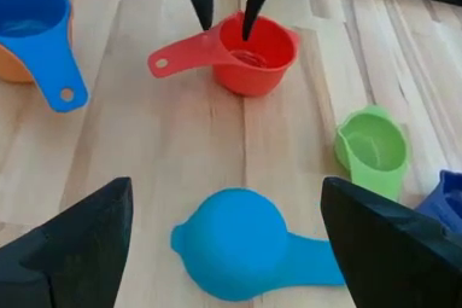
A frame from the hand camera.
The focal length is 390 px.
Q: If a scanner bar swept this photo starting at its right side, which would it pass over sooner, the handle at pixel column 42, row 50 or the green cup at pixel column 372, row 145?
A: the green cup
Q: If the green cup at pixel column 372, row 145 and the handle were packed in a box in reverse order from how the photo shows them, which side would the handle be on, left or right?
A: right
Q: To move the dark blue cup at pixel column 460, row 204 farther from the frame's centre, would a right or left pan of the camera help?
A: left
